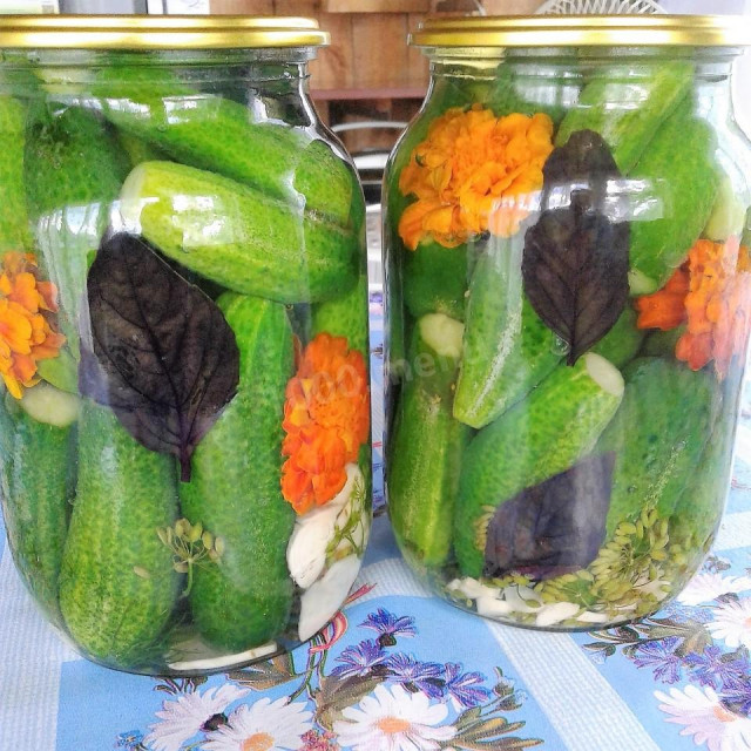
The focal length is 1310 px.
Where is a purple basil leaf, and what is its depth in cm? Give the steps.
Pixel: (156, 349)
Opposite edges: (112, 236), (189, 478)
Apparent span = √((189 - 112)² + (478 - 236)²) = 254 px
Real span ≈ 6.1 cm
Distance = focal length · real span / apparent span = 1310 · 6.1 / 254 = 31.5 cm
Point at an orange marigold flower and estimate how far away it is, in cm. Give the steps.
Pixel: (324, 420)
Opposite edges: (305, 512), (338, 338)
Apparent span = √((338 - 305)² + (512 - 338)²) = 177 px
Real span ≈ 4.6 cm
Distance = focal length · real span / apparent span = 1310 · 4.6 / 177 = 34.0 cm
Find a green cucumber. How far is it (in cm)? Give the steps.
Pixel: (247, 489)
Opposite edges: (236, 648), (257, 299)
Apparent span = √((257 - 236)² + (648 - 299)²) = 350 px
Real span ≈ 8.8 cm
Distance = focal length · real span / apparent span = 1310 · 8.8 / 350 = 32.9 cm
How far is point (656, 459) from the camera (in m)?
0.345
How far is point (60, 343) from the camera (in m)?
0.320
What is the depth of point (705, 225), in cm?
33.1
